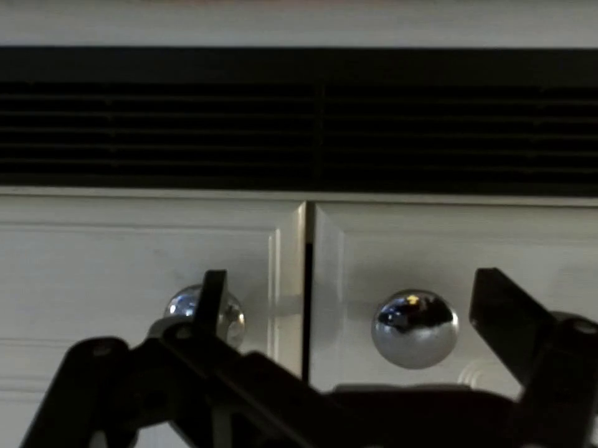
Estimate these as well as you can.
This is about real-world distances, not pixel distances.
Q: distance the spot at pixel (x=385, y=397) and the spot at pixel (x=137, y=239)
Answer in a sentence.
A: From the spot at pixel (x=385, y=397) to the spot at pixel (x=137, y=239) it is 0.127 m.
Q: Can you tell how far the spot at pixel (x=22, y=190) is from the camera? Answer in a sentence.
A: Looking through the camera, the spot at pixel (x=22, y=190) is about 0.176 m away.
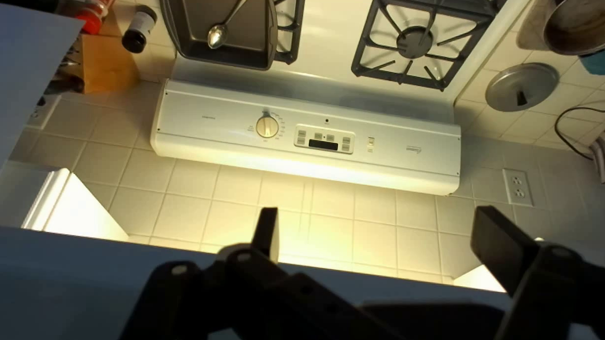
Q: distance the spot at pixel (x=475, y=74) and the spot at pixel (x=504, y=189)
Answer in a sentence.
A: From the spot at pixel (x=475, y=74) to the spot at pixel (x=504, y=189) it is 0.358 m.
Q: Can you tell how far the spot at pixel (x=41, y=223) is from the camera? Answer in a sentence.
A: Looking through the camera, the spot at pixel (x=41, y=223) is about 0.527 m away.
